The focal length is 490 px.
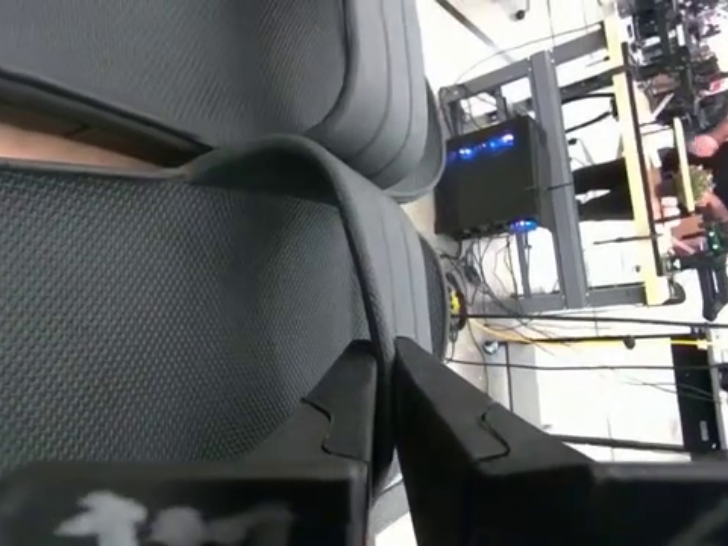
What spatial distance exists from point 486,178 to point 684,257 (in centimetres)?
100.7

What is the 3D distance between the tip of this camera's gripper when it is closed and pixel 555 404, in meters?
3.011

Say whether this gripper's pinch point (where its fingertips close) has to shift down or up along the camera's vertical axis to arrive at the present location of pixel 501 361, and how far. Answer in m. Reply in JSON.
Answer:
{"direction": "down", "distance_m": 0.448}

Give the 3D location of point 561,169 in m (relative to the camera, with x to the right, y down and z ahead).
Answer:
(0.855, -0.450, 2.186)

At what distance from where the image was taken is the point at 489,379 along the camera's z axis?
8.402 ft

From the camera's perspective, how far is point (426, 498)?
0.077 m

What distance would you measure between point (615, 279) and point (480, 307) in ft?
2.047

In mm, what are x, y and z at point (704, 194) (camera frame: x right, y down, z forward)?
(1518, -349, 2282)

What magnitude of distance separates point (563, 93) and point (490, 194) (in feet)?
2.543

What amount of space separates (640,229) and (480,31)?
1723 mm

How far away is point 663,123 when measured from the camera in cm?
232.9

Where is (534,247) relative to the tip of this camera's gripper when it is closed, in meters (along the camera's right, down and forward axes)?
(0.861, -0.146, 2.450)

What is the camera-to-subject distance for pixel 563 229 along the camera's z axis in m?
2.233

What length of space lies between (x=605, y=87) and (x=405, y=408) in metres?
2.651

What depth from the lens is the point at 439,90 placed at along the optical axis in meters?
2.561

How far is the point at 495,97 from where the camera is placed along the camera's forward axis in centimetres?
259.8

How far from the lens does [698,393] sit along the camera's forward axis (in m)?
2.097

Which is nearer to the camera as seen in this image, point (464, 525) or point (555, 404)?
point (464, 525)

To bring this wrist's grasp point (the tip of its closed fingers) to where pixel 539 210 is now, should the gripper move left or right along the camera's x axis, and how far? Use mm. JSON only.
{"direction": "right", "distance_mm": 733}

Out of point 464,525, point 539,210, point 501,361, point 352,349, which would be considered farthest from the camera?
point 501,361

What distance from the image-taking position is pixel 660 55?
2324 millimetres

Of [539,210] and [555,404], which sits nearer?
[539,210]

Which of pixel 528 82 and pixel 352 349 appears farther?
pixel 528 82

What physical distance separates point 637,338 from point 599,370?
263 millimetres

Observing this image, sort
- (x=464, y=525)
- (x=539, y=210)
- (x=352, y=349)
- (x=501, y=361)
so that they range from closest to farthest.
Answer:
1. (x=464, y=525)
2. (x=352, y=349)
3. (x=539, y=210)
4. (x=501, y=361)

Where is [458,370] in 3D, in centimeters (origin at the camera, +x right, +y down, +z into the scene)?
(44.6, 46.6, 236.0)

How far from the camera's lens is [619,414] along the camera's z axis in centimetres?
265.1
